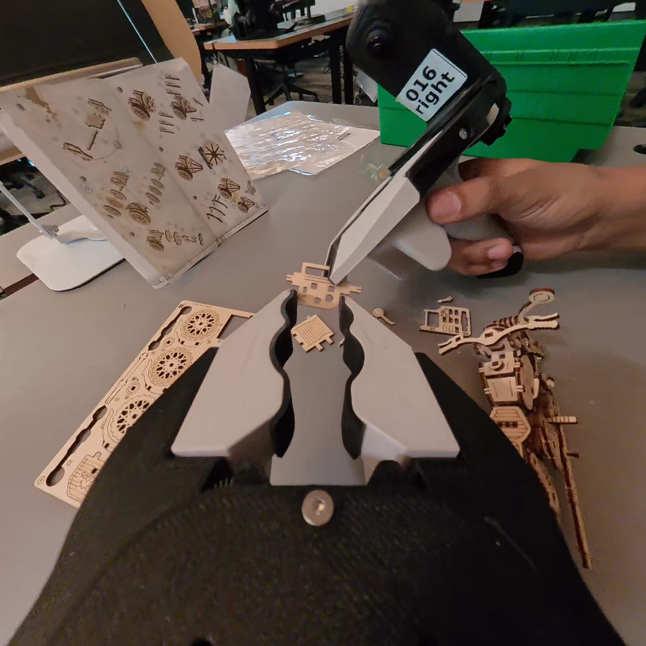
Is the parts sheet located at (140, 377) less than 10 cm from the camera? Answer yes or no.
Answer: no
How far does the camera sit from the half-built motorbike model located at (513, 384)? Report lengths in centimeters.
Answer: roughly 14.1 cm
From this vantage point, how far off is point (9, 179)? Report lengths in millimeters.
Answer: roughly 1540 mm
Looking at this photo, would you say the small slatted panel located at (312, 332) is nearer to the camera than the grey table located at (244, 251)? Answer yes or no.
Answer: yes
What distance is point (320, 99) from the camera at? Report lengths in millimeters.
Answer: roughly 3127 mm
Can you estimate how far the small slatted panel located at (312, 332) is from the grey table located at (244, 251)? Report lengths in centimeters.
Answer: roughly 14.7 cm
